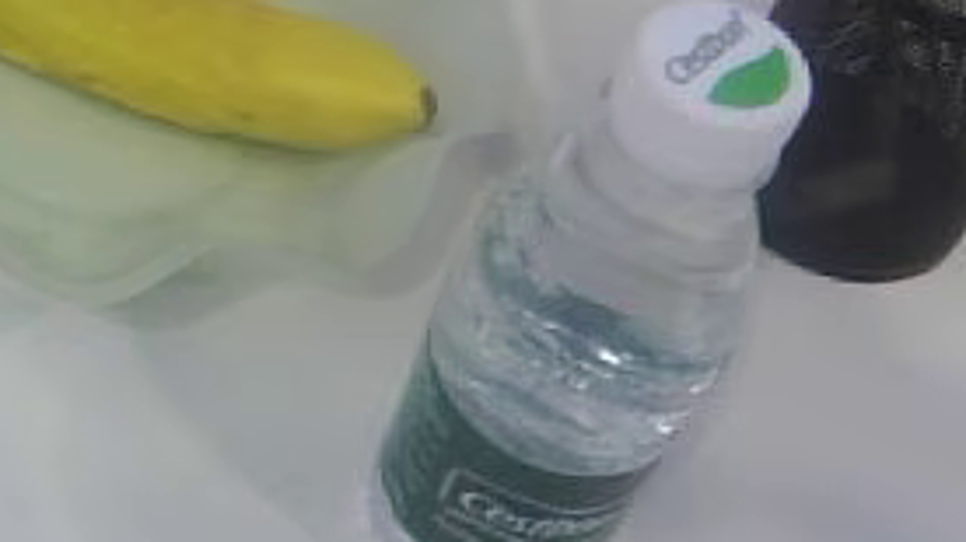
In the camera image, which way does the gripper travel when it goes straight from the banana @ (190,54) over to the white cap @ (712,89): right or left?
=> right
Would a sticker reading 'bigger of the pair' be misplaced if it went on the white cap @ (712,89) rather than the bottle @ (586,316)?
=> yes
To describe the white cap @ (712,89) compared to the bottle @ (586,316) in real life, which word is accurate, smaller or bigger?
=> smaller
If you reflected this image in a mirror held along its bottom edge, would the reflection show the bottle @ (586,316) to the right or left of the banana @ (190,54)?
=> right
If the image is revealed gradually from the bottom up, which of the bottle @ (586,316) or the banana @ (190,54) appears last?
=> the banana
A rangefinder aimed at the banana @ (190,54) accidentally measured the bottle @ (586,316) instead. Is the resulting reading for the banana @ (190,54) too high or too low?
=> too low
